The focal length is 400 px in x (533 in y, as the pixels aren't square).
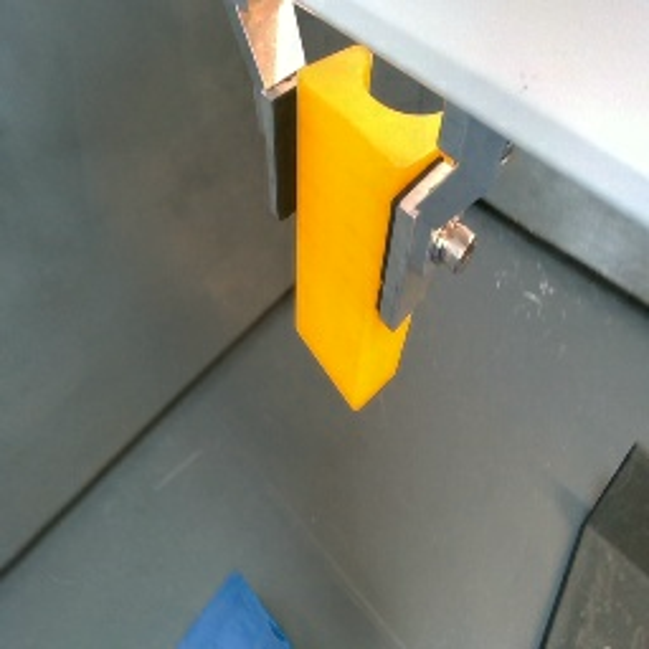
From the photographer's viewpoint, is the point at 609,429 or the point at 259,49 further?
the point at 609,429

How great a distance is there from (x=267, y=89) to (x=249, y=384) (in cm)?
15.4

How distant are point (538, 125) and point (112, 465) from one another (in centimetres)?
23.5

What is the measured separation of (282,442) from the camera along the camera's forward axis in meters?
0.235

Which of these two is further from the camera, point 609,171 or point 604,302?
point 604,302

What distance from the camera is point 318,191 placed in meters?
0.142

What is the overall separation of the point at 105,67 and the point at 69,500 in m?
0.178

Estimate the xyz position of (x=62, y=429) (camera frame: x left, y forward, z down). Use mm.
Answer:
(134, 206, 40)

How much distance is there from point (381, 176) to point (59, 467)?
19.9 centimetres

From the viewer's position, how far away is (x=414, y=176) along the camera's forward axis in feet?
0.360

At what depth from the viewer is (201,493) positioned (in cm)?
22.0

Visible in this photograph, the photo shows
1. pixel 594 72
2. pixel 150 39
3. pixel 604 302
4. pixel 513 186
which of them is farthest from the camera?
pixel 513 186

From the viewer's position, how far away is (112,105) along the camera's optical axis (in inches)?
8.63

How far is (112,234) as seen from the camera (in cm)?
21.9

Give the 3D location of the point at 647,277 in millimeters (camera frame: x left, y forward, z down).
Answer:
(-236, 280, -27)

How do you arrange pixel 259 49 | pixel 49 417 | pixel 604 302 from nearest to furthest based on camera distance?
pixel 259 49 < pixel 49 417 < pixel 604 302

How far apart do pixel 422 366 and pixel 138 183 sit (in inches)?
7.64

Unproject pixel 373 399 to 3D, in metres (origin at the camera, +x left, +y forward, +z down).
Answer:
(-0.036, 0.251, 0.034)

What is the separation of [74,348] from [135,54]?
0.425ft

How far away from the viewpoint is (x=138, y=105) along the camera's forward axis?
226 mm

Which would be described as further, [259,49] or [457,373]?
[457,373]

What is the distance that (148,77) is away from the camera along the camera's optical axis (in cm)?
23.0

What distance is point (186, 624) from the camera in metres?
0.189
